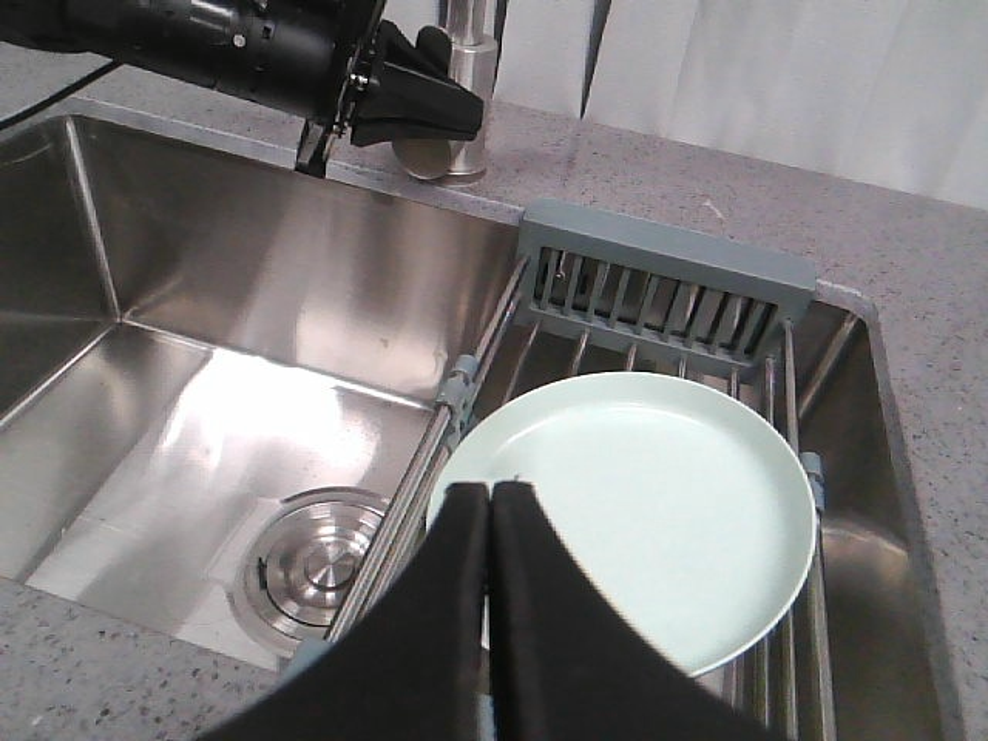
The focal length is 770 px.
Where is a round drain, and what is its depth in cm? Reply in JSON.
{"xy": [303, 562], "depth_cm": 53.6}
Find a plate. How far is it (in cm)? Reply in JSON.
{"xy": [670, 490], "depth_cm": 39.3}
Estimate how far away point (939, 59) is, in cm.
54.7
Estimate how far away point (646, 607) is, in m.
0.347
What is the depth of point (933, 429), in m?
0.391
